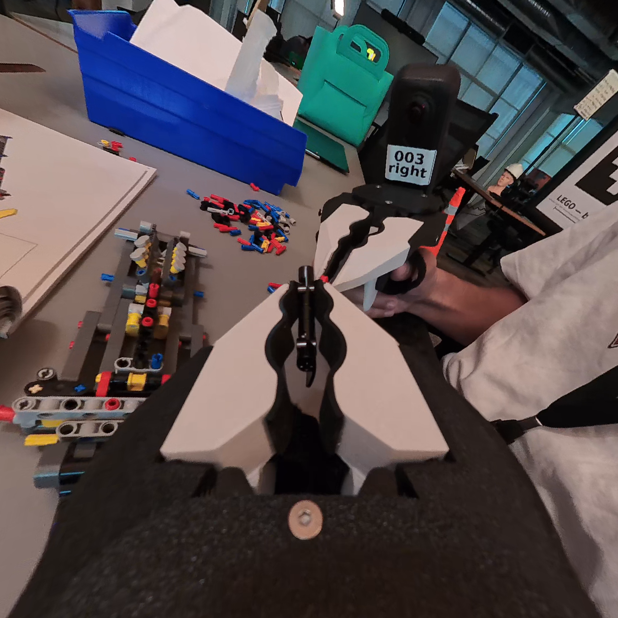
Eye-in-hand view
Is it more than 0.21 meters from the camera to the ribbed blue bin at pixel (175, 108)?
yes
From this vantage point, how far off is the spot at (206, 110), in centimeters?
38.6 centimeters
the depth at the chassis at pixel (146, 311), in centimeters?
17.6 centimeters
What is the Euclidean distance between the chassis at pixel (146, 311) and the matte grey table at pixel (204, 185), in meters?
0.284 meters
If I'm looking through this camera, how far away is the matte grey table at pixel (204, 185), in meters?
0.400 meters
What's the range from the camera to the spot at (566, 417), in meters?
0.208 meters
